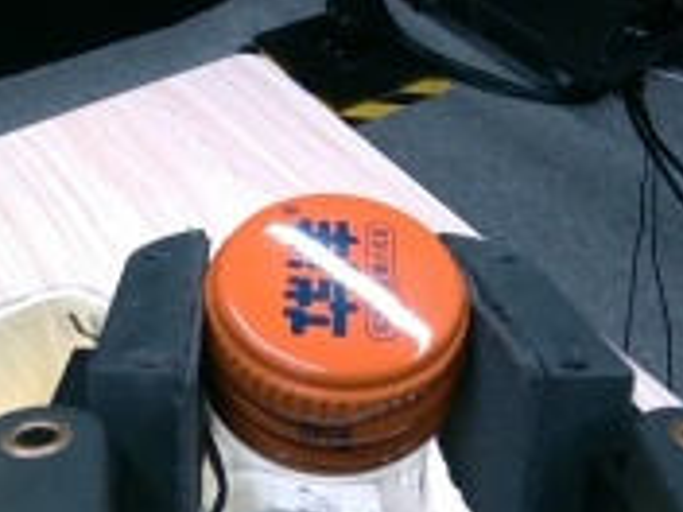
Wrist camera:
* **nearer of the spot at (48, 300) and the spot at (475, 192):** The spot at (48, 300)
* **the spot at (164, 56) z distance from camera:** 1.6 meters
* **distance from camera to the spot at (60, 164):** 0.6 meters
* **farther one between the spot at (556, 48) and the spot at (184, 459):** The spot at (556, 48)
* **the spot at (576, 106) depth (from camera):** 1.9 meters
